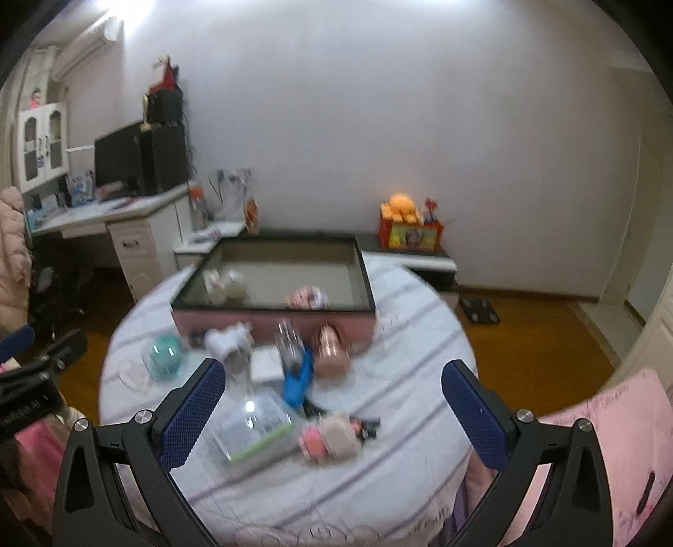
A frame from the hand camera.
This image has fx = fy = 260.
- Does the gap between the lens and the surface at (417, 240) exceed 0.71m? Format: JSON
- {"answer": true}
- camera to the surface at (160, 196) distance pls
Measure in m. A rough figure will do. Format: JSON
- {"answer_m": 1.0}
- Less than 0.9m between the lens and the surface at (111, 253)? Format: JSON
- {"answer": false}
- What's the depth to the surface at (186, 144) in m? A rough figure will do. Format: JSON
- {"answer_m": 1.2}
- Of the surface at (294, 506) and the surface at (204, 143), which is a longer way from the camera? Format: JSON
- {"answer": "surface at (204, 143)"}
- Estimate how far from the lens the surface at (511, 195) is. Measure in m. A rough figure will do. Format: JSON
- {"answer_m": 1.3}
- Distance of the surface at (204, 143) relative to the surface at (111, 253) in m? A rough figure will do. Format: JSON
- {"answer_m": 1.4}
